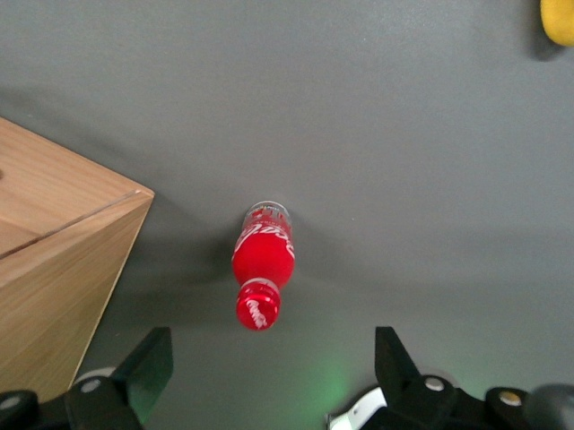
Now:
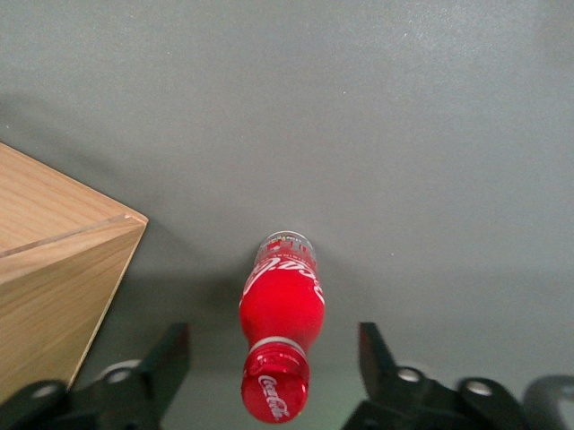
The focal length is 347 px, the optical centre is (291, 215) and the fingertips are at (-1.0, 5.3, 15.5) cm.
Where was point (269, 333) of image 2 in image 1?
[253, 276]
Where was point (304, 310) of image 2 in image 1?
[279, 262]
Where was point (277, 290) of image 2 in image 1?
[259, 249]
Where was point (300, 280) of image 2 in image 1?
[276, 241]
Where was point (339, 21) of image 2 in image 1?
[309, 27]
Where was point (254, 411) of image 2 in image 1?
[244, 322]
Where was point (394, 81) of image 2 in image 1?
[354, 78]
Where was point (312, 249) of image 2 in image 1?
[288, 215]
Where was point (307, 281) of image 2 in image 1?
[281, 242]
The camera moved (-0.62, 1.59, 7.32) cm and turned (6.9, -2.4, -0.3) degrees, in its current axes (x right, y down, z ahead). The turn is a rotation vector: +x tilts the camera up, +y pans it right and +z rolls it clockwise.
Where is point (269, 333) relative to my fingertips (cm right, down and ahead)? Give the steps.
In image 1: (253, 276)
Lens distortion: small, but the shift is too small to rely on once the turn is undone
Depth by eye ~ 16.6 cm
Right of the camera = (x - centre x) * depth / focal length = (269 - 291) * 16.6 / 347 = -1.1 cm
Down from the camera = (y - centre y) * depth / focal length = (333 - 215) * 16.6 / 347 = 5.6 cm
From the fingertips = (right, down, depth) - fingertips = (-1.1, 5.6, 16.6) - (-1.0, 5.3, 15.5) = (-0.1, 0.3, 1.1) cm
Between the fingers? maybe
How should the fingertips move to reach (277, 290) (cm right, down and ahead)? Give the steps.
In image 1: (259, 249)
Lens distortion: small
With the camera's turn undone = (259, 249) rotated by (-6.9, 2.4, 0.3) degrees = (273, 292)
Disparity in x = 273 - 277 = -4 px, too small to triangulate
Depth by eye ~ 19.2 cm
Right of the camera = (x - centre x) * depth / focal length = (277 - 291) * 19.2 / 347 = -0.8 cm
Down from the camera = (y - centre y) * depth / focal length = (290 - 215) * 19.2 / 347 = 4.1 cm
From the fingertips = (right, down, depth) - fingertips = (-0.8, 4.1, 19.2) - (-1.0, 5.3, 15.5) = (0.2, -1.2, 3.7) cm
Between the fingers? no
